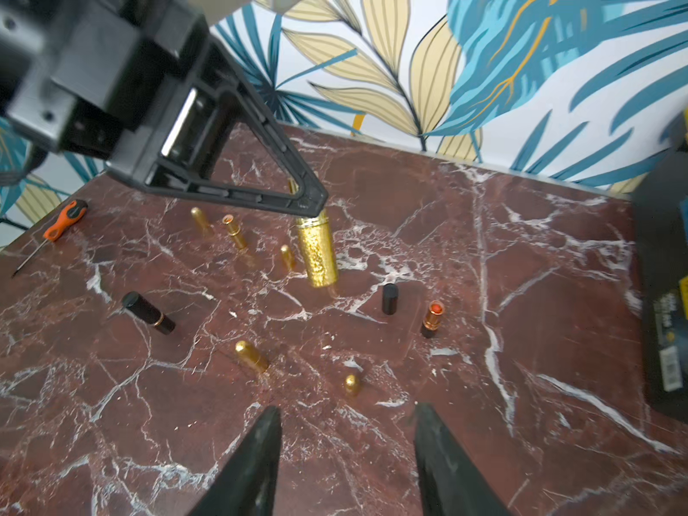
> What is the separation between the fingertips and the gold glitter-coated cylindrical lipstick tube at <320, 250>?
roughly 8.8 cm
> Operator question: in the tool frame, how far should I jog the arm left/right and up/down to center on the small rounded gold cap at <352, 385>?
0.5 cm to the right; 17.3 cm down
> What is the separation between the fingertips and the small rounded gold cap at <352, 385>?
roughly 23.6 cm
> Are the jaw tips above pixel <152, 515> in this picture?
yes
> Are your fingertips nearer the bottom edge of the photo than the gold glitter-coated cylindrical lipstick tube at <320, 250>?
yes
